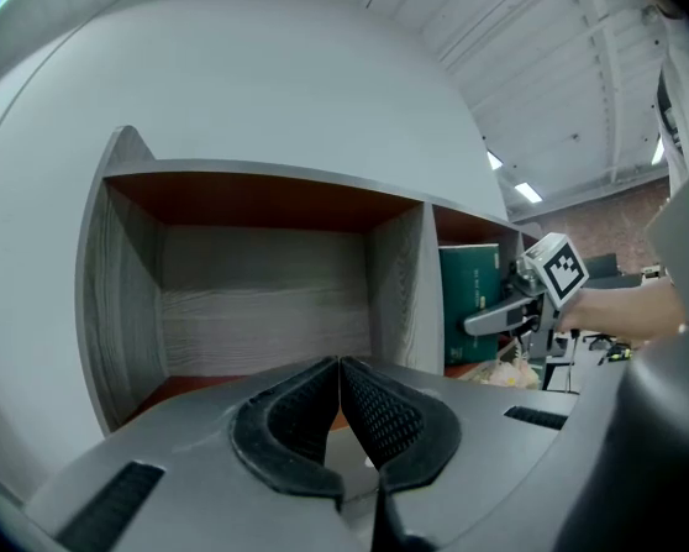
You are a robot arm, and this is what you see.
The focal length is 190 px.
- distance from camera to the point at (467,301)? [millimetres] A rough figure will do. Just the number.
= 225
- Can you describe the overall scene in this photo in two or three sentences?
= A gripper with dark textured fingertips points toward a pale wood-grain shelf unit against a white wall, with one large compartment standing empty. To the right, another gripper bearing a black-and-white square marker is at a dark green box-like object, and a person's bare arm is visible behind it. Beyond that is a room with a white ceiling, bright lights and a brick wall.
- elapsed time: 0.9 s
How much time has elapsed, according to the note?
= 0.9 seconds
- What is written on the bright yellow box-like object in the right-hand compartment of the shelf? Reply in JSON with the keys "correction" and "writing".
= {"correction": "The box-like object there is dark green, not bright yellow.", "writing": "not legible"}
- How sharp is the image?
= The image is somewhat soft, with fine details hard to make out.
